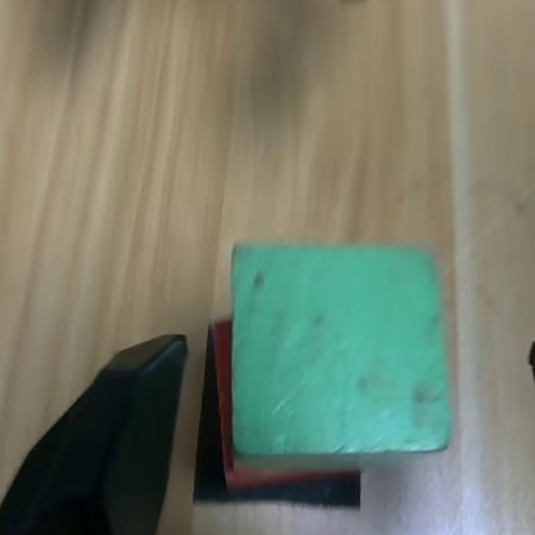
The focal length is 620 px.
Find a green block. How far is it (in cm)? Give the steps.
Location: (341, 384)
Edge pixels: (234, 358), (447, 356)
Apparent span = sqrt((447 - 234)^2 + (358 - 356)^2) = 213 px
Actual span: about 4.1 cm
Depth = focal length * actual span / apparent span = 620 * 4.1 / 213 = 11.9 cm
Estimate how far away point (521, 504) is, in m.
0.190
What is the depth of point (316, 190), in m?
0.219
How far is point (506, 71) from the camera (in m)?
0.247
